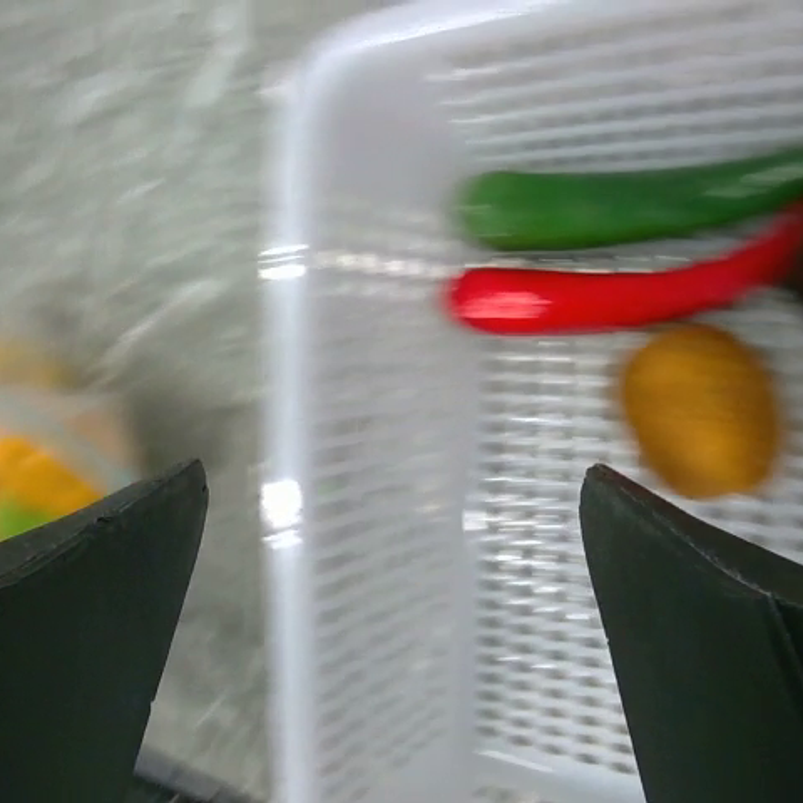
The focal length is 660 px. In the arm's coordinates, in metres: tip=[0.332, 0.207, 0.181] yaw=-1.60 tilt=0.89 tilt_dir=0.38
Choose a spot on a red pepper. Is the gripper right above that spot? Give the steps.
Red pepper: at (492, 300)
Going straight down, the gripper lands at: (562, 413)
Gap right in the image ≈ -0.020 m
Gap up in the image ≈ 0.048 m
Image right, in the arm's axes = (cos(yaw), sin(yaw)) = (cos(-1.60), sin(-1.60)) = (-0.029, -1.000)
Image up, in the arm's axes = (-sin(yaw), cos(yaw)) = (1.000, -0.029)
Move = gap right × image right + gap up × image up = -0.020 × (-0.029, -1.000) + 0.048 × (1.000, -0.029) = (0.049, 0.019) m
New position = tip + move = (0.332, 0.207) + (0.049, 0.019) = (0.381, 0.226) m
Distance to move = √(0.049² + 0.019²) = 0.053 m
Lined up (within 0.02 m)? 0.053 ≥ 0.02, so no
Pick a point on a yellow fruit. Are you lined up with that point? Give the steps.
Yellow fruit: at (696, 388)
Going straight down, the gripper lands at: (562, 413)
Gap right in the image ≈ 0.058 m
Gap up in the image ≈ 0.016 m
Image right, in the arm's axes = (cos(yaw), sin(yaw)) = (cos(-1.60), sin(-1.60)) = (-0.029, -1.000)
Image up, in the arm's axes = (-sin(yaw), cos(yaw)) = (1.000, -0.029)
Move = gap right × image right + gap up × image up = 0.058 × (-0.029, -1.000) + 0.016 × (1.000, -0.029) = (0.014, -0.058) m
New position = tip + move = (0.332, 0.207) + (0.014, -0.058) = (0.346, 0.149) m
Distance to move = √(0.014² + (-0.058)²) = 0.060 m
Lined up (within 0.02 m)? 0.060 ≥ 0.02, so no
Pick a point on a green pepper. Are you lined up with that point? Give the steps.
Green pepper: at (507, 209)
Going straight down, the gripper lands at: (562, 413)
Gap right in the image ≈ -0.013 m
Gap up in the image ≈ 0.084 m
Image right, in the arm's axes = (cos(yaw), sin(yaw)) = (cos(-1.60), sin(-1.60)) = (-0.029, -1.000)
Image up, in the arm's axes = (-sin(yaw), cos(yaw)) = (1.000, -0.029)
Move = gap right × image right + gap up × image up = -0.013 × (-0.029, -1.000) + 0.084 × (1.000, -0.029) = (0.084, 0.011) m
New position = tip + move = (0.332, 0.207) + (0.084, 0.011) = (0.416, 0.218) m
Distance to move = √(0.084² + 0.011²) = 0.085 m
Lined up (within 0.02 m)? 0.085 ≥ 0.02, so no
